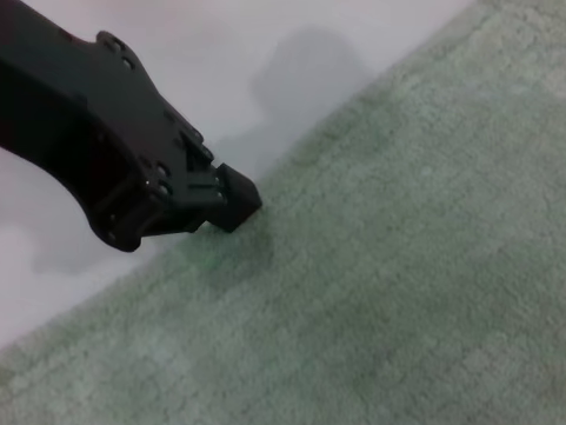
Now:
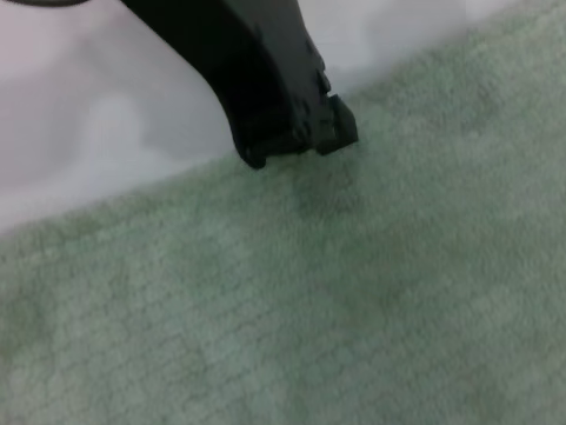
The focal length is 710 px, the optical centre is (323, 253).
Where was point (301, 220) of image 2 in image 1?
[246, 312]
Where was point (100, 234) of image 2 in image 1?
[15, 383]
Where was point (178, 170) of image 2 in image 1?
[99, 289]
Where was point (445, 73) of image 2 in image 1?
[380, 115]
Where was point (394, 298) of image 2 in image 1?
[371, 377]
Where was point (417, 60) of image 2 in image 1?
[346, 110]
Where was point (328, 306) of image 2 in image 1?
[293, 406]
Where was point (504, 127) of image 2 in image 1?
[458, 155]
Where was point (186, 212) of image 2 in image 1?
[113, 334]
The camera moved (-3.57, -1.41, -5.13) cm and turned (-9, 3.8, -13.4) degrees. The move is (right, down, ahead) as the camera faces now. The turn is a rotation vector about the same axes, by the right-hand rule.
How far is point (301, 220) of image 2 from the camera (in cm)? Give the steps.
Same point in image 1: (246, 312)
Lens distortion: small
Corrected for the turn = (246, 312) rotated by (9, -3.8, 13.4) degrees = (199, 176)
Disparity in x = 199 − 301 = -102 px
Pixels from centre = 199 − 323 = -124 px
Depth = (focal length × move right − pixels from centre × move ahead) ÷ disparity = (710 × (-3.57) − (-124) × (-5.13)) ÷ (-102) = (-2534.7 − 636.12) ÷ (-102) = -3170.82 ÷ (-102) = 31.1 cm
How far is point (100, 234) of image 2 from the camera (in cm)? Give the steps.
Same point in image 1: (15, 383)
Lens distortion: small
Corrected for the turn = (15, 383) rotated by (9, -3.8, 13.4) degrees = (-49, 192)
Disparity in x = -49 − 100 = -149 px
Pixels from centre = -49 − 323 = -372 px
Depth = (focal length × move right − pixels from centre × move ahead) ÷ disparity = (710 × (-3.57) − (-372) × (-5.13)) ÷ (-149) = (-2534.7 − 1908.36) ÷ (-149) = -4443.06 ÷ (-149) = 29.8 cm
